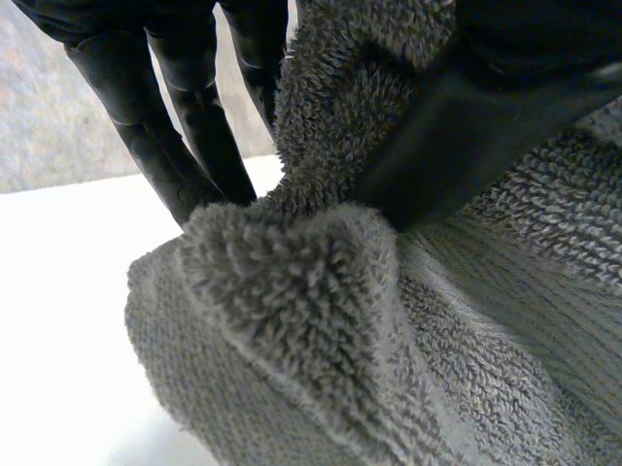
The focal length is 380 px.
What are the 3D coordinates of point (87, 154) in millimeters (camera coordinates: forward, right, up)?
(618, -365, 133)

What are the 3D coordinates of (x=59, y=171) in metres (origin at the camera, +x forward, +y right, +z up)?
(0.611, -0.407, 0.105)

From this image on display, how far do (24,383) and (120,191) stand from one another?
0.381 m

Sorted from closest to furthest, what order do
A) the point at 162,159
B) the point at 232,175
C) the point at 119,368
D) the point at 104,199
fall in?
the point at 162,159
the point at 232,175
the point at 119,368
the point at 104,199

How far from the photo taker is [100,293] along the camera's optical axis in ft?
1.159

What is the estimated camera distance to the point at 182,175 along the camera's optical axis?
5.02 inches

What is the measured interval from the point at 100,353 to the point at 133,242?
0.183 metres

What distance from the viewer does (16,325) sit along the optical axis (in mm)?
316

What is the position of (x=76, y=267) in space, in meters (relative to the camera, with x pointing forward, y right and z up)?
(0.395, -0.246, -0.033)

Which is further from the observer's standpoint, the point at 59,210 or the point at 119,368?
the point at 59,210

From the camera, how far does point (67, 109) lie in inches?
22.86

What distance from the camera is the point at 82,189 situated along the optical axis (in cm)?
60.2

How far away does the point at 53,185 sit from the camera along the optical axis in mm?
616

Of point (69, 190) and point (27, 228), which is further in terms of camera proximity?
point (69, 190)

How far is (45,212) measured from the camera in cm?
52.9

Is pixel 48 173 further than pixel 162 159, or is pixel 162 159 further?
pixel 48 173

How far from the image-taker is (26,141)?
577mm

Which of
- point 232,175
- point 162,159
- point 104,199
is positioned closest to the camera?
point 162,159

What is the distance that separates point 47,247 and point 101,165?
0.238 m

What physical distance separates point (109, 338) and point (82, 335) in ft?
0.078

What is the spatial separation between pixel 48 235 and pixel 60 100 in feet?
0.783

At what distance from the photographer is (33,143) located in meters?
0.581
